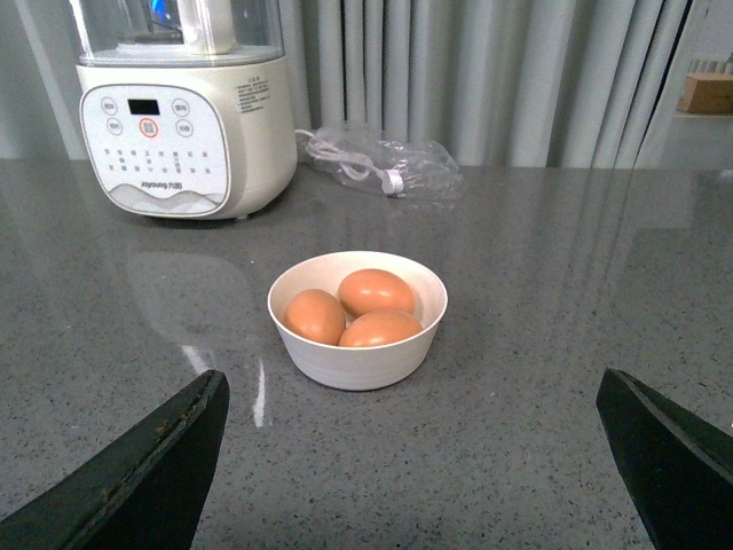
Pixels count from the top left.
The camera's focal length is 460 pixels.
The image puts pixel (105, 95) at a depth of 43 cm.
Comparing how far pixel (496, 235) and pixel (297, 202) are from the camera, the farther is pixel (297, 202).
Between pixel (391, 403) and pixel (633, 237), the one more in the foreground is pixel (391, 403).
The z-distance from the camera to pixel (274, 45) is 61 cm.
